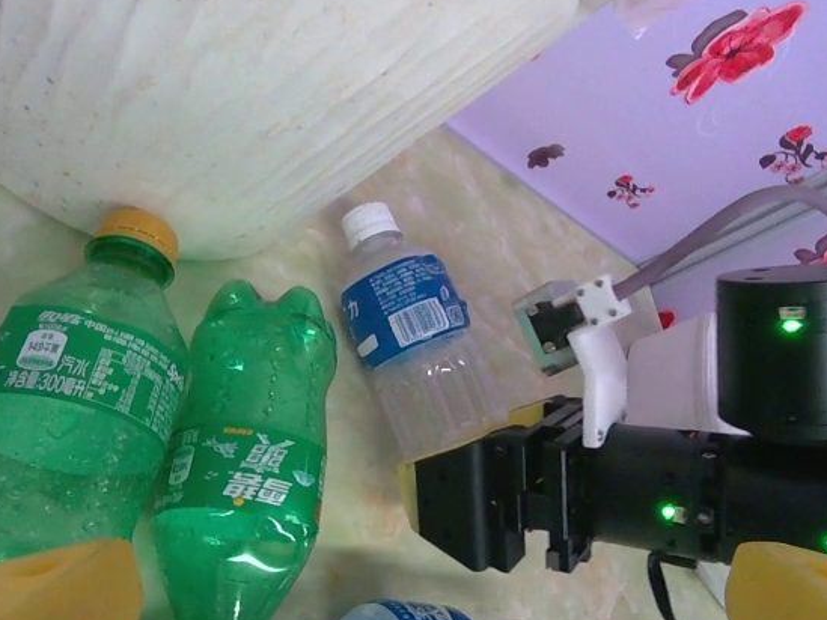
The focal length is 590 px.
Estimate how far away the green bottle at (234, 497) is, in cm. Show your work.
Physical size: about 5.6 cm
Edges: (159, 489), (318, 507)
Apparent size = sqrt((318 - 159)^2 + (507 - 489)^2) = 160 px
Depth = focal length * physical size / apparent size = 590 * 5.6 / 160 = 20.6 cm
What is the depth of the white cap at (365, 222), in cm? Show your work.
Physical size: about 2.9 cm
Edges: (344, 231), (391, 213)
Apparent size = sqrt((391 - 344)^2 + (231 - 213)^2) = 50 px
Depth = focal length * physical size / apparent size = 590 * 2.9 / 50 = 34.2 cm
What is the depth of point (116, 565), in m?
0.088
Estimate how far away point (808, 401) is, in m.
0.207
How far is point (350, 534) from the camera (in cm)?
29.4
